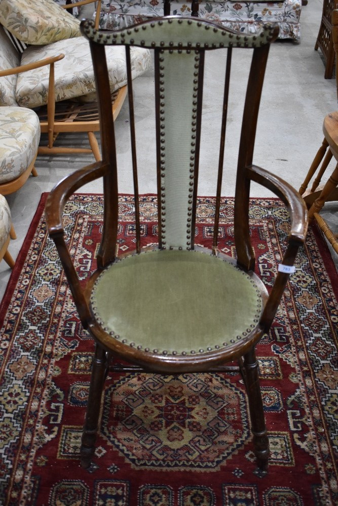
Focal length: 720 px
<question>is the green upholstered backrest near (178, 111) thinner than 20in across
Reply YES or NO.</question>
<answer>YES</answer>
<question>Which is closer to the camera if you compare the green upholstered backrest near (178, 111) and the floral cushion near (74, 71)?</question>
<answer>the green upholstered backrest</answer>
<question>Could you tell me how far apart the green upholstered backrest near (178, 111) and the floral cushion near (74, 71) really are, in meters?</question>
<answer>1.288m</answer>
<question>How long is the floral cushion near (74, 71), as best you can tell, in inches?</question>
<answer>20.8in</answer>
